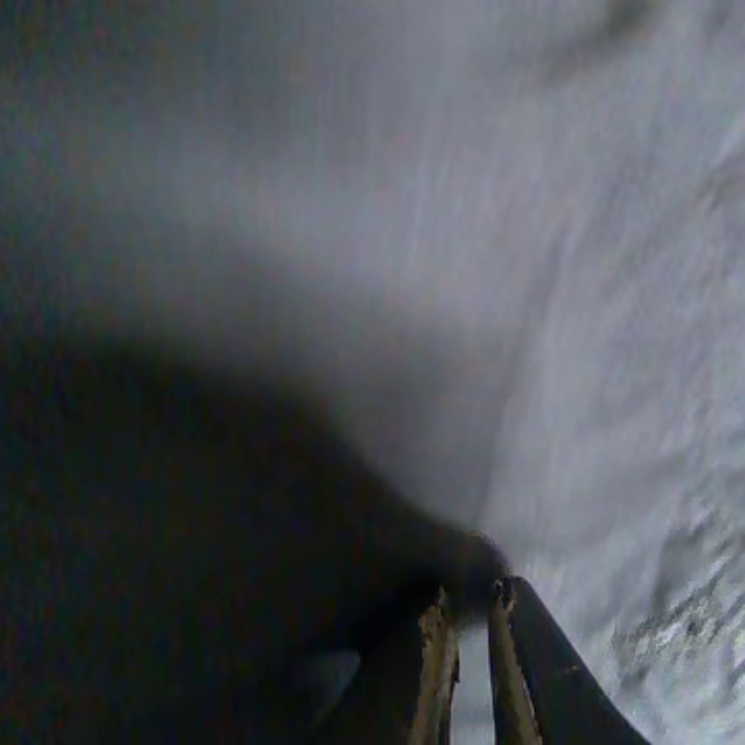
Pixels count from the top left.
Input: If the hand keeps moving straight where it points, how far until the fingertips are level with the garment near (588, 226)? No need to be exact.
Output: 0.05 metres
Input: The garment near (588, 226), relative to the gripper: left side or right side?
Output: right
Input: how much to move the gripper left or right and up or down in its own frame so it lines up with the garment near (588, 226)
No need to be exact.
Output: 0.02 metres to the right, 0.04 metres up
